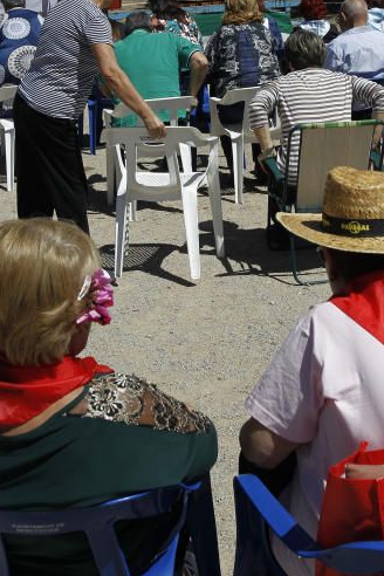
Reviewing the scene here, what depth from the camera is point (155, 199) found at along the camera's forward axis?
5476mm

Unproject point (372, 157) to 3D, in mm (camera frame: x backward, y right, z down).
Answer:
(-5221, 992, -716)

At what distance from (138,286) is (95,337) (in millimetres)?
708

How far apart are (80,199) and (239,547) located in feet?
10.3

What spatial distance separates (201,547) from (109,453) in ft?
1.86

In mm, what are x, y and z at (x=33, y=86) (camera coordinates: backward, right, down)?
(-4934, -821, -1045)

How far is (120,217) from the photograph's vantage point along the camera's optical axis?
5389 mm

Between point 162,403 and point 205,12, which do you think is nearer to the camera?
point 162,403

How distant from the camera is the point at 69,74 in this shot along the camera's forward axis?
15.9ft

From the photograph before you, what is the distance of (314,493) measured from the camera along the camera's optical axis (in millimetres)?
2103

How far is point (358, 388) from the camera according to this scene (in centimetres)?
195

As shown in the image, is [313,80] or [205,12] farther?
[205,12]

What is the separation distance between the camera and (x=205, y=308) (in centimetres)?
493

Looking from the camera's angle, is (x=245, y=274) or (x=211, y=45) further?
(x=211, y=45)

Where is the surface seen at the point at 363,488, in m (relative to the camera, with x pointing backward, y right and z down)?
(-1.71, 0.30, 0.36)

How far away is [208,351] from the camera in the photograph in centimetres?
441

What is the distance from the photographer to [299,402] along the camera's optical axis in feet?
6.56

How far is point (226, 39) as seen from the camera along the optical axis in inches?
269

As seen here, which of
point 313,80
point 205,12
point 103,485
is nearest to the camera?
point 103,485

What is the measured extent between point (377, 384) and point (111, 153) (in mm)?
5033

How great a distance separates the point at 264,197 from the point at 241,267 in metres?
1.61

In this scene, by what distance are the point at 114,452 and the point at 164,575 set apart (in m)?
0.34

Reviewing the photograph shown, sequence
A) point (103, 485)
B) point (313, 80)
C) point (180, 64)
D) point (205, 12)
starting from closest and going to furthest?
1. point (103, 485)
2. point (313, 80)
3. point (180, 64)
4. point (205, 12)
